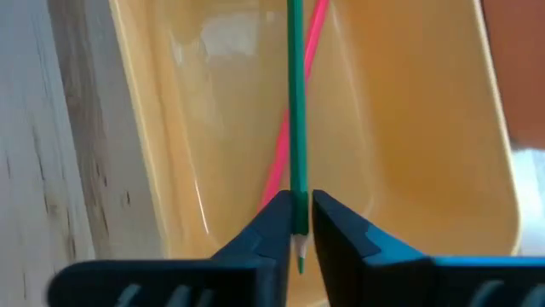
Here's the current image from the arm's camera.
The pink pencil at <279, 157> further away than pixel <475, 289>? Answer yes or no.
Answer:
Yes.
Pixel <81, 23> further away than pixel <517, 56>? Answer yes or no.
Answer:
No.
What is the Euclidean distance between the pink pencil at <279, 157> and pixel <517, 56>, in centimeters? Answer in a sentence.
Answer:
They're about 17.3cm apart.
